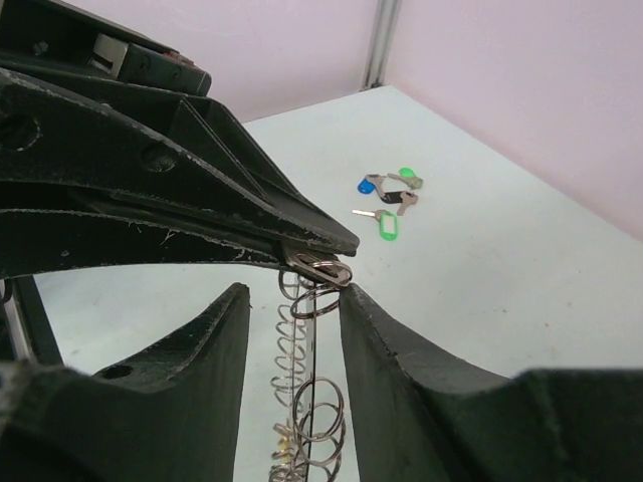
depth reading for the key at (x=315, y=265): 14.1 centimetres
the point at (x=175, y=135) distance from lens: 14.3 centimetres
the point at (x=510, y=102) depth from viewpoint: 70.6 centimetres
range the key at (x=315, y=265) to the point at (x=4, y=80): 9.4 centimetres
